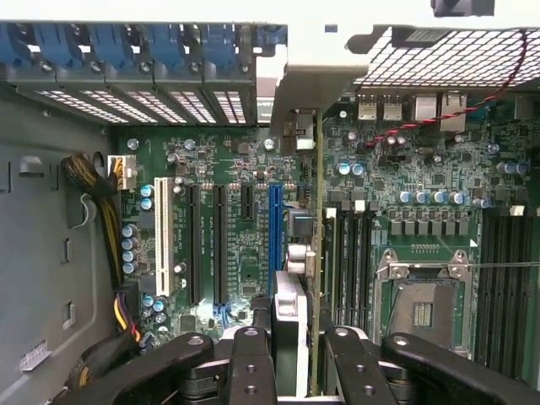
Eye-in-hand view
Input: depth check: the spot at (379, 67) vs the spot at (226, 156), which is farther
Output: The spot at (226, 156)
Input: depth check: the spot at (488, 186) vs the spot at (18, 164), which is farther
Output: The spot at (488, 186)
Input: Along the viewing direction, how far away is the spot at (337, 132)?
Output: About 24.4 cm
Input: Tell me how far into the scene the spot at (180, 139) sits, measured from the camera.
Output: About 24.3 cm
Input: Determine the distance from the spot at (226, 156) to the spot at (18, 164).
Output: About 12.6 cm
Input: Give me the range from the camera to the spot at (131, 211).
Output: About 24.5 cm
